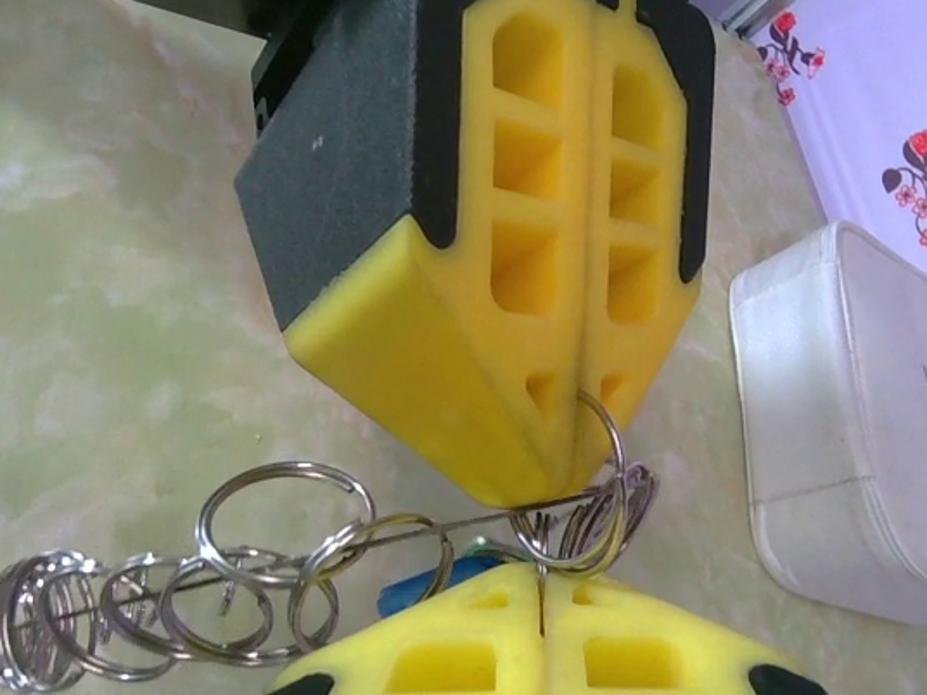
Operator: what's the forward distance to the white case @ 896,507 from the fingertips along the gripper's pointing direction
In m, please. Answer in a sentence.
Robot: The approach depth from the fingertips to the white case @ 896,507 is about 0.236 m.
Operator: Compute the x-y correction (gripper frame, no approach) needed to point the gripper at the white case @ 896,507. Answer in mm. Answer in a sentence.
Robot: It's 210 mm right and 180 mm down in the gripper's frame.
